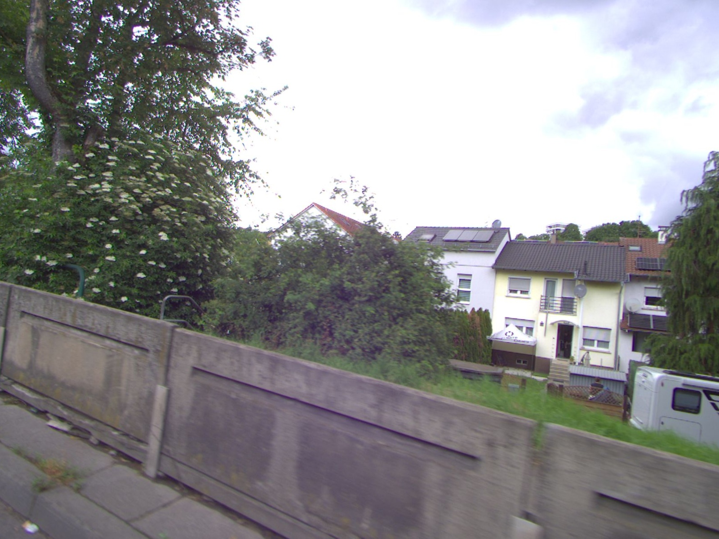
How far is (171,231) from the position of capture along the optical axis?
28.4 ft

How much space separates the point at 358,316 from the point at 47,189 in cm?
653

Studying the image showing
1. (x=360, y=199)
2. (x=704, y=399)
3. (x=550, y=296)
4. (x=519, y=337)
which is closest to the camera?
(x=360, y=199)

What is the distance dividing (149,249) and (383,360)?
5.50 m

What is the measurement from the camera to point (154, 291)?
8.80 meters

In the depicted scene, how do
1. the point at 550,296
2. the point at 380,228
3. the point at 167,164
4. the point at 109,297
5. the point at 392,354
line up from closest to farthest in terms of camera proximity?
1. the point at 392,354
2. the point at 380,228
3. the point at 109,297
4. the point at 167,164
5. the point at 550,296

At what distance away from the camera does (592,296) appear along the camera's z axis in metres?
28.1

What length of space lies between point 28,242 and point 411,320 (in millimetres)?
7109

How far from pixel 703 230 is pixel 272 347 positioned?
1540 centimetres

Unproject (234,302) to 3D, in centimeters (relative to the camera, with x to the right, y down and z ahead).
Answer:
(-201, 52, 704)

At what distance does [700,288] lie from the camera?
49.2ft

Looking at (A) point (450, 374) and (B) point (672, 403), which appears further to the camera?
(B) point (672, 403)

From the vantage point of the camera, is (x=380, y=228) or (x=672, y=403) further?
(x=672, y=403)

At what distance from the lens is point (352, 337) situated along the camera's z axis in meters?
5.94

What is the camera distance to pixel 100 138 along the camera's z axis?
30.4 feet

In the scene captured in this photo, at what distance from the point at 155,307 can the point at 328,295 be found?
420cm

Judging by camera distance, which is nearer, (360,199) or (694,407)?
(360,199)

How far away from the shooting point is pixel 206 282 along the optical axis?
1045 cm

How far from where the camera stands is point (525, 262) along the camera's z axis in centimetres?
3123

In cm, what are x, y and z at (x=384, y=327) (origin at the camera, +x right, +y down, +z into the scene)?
(34, 77, 612)

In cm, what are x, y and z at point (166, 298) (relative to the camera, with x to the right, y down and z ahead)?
(-403, 57, 911)

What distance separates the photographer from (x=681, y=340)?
15.6 m

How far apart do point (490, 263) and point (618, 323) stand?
337 inches
